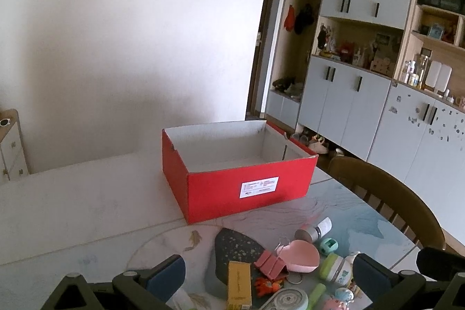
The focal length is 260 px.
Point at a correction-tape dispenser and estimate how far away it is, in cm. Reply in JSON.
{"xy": [283, 307], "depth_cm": 31.2}
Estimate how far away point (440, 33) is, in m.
1.41
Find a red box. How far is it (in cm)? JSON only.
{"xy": [237, 179], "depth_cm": 43.6}
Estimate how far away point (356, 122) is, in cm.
215.3
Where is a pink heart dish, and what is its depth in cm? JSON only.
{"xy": [302, 259], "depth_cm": 38.5}
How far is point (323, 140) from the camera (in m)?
2.60
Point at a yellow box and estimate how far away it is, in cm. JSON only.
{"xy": [239, 288], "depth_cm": 31.9}
